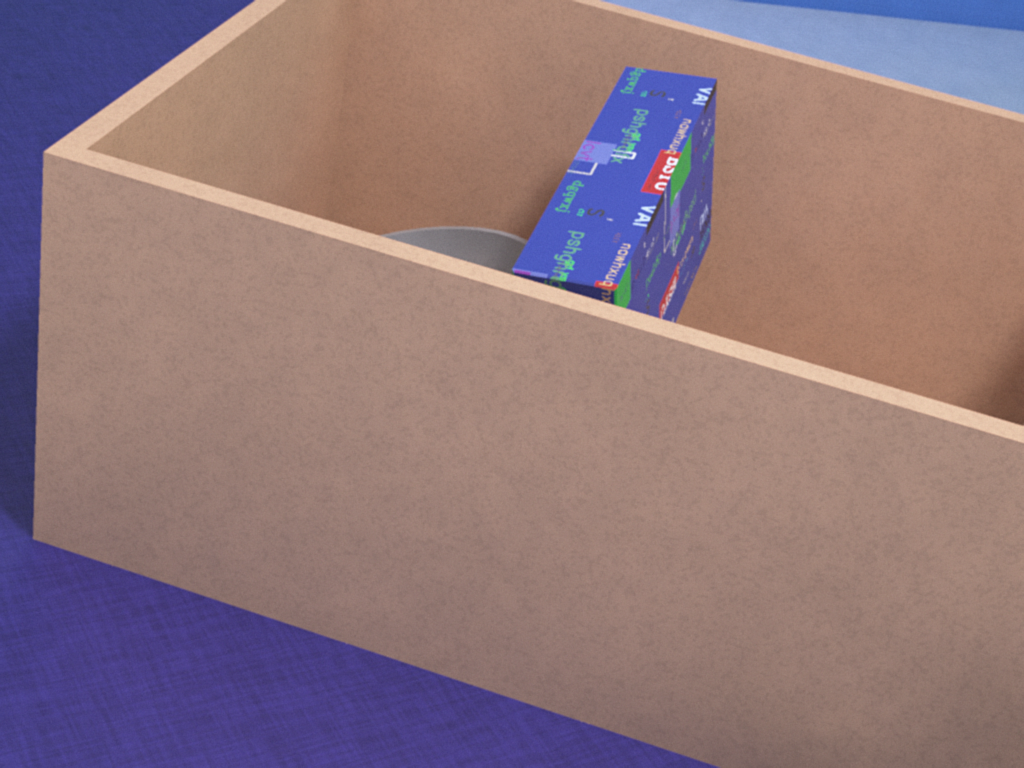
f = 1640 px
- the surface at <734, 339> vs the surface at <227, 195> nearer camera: the surface at <227, 195>
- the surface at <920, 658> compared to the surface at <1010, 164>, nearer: the surface at <920, 658>
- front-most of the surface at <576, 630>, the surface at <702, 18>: the surface at <576, 630>
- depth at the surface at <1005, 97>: 379.3 centimeters
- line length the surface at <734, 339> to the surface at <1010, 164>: 16.5 centimeters
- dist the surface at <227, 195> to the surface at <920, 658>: 28.6 centimeters
